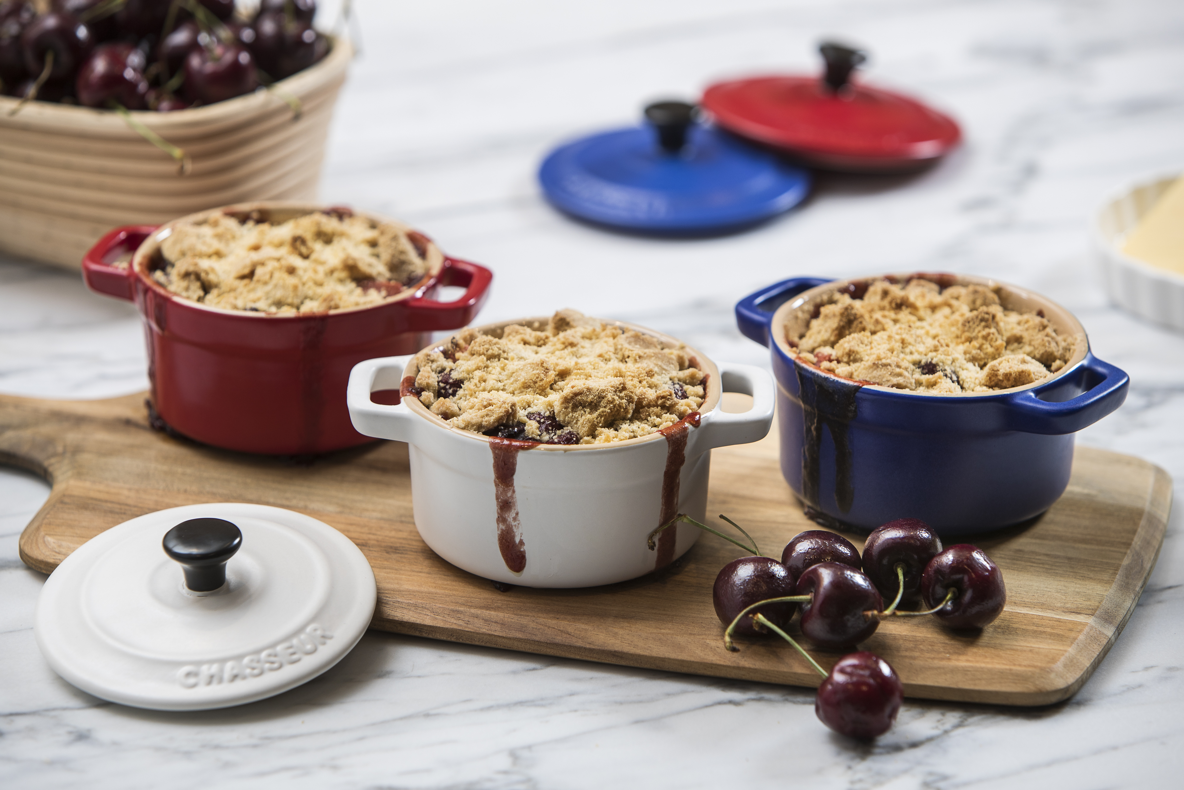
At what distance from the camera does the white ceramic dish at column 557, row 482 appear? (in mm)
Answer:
546
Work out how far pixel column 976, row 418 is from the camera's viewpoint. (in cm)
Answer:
56.6
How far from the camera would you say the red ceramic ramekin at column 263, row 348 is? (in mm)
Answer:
621
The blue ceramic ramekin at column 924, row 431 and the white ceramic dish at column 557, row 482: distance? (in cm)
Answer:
12.2
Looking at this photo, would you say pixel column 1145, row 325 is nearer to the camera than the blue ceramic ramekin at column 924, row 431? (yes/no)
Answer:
no
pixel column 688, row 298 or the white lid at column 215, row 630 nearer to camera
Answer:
white lid at column 215, row 630
